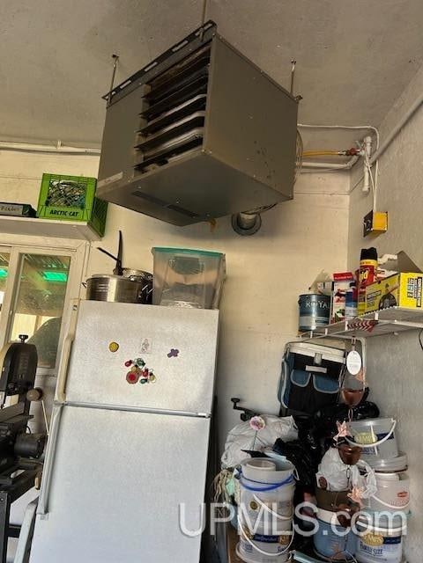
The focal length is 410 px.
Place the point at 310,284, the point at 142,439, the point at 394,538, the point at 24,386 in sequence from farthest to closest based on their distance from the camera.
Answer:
the point at 310,284 → the point at 24,386 → the point at 142,439 → the point at 394,538

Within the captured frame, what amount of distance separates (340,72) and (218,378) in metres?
1.85

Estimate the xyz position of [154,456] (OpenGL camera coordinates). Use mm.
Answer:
(-259, -798, -1851)

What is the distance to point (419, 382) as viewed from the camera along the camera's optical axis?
165 centimetres

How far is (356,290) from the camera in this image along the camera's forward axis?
73.5 inches

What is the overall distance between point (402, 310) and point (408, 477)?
0.75 metres

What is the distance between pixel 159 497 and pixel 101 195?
140 centimetres

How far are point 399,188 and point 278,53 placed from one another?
0.88 meters

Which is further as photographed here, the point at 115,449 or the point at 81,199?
the point at 81,199

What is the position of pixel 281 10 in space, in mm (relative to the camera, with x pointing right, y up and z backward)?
(287, 1115, -1663)

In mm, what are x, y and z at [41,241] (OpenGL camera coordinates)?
(-1177, 278, -2812)

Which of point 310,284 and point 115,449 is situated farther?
point 310,284

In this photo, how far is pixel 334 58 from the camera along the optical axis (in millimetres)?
1889

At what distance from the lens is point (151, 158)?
1.71 meters

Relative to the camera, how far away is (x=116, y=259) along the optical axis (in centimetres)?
263

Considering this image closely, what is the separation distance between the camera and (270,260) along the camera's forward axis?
277cm

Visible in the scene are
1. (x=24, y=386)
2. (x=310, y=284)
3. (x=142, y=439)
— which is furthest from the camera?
(x=310, y=284)

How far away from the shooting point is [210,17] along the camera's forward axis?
172cm

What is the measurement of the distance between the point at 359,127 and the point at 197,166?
1.26 m

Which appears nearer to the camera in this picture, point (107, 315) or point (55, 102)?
point (107, 315)

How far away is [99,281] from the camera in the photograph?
7.07 ft

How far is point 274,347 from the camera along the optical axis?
8.68 ft

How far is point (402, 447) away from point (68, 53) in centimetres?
239
